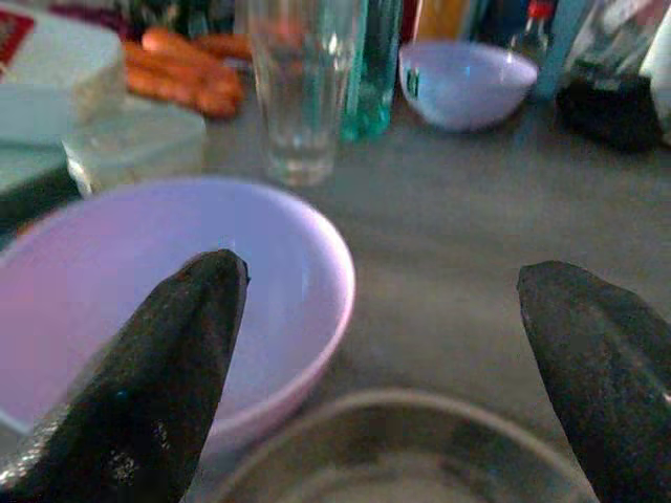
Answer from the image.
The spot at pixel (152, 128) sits 29.4 cm from the camera.
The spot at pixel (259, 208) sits 21.2 cm from the camera.
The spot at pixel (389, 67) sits 36.9 cm from the camera.
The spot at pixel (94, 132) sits 28.2 cm from the camera.
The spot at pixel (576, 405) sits 7.6 cm from the camera.
